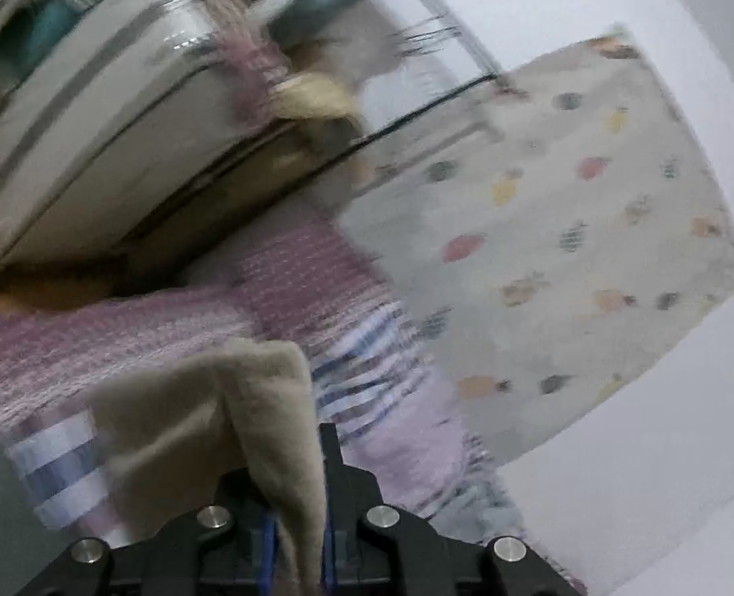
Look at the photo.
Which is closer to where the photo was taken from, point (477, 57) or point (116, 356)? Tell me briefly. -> Point (116, 356) is in front.
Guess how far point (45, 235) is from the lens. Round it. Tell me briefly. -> I'd say 70cm.
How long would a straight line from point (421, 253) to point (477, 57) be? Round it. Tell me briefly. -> Approximately 71cm.
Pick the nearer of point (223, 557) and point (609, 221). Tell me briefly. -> Point (223, 557) is closer.
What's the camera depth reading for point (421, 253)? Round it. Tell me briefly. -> That's 134cm.
